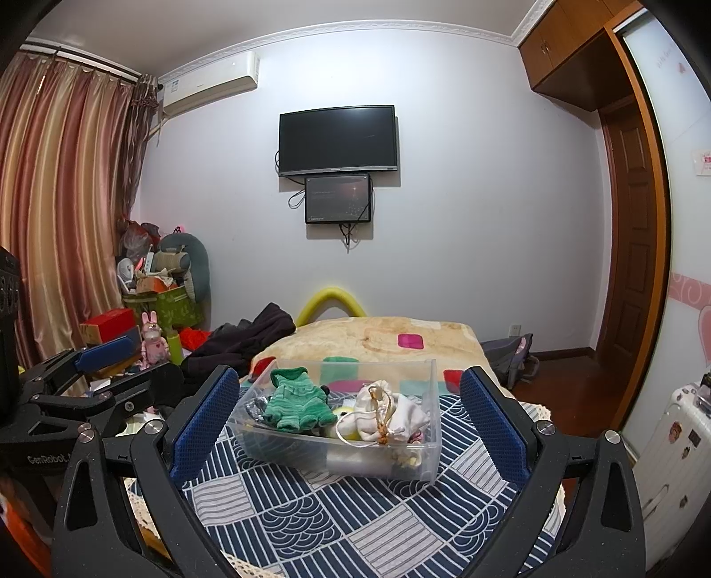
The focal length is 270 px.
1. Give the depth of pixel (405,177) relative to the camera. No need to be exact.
1.5 metres
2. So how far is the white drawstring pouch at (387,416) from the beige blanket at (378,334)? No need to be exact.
0.7 metres
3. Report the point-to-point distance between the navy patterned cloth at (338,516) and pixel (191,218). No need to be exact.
2.1 metres
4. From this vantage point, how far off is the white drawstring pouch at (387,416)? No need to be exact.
0.3 metres
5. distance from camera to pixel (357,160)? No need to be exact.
1.5 metres
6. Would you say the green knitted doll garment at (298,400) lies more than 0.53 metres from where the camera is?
no
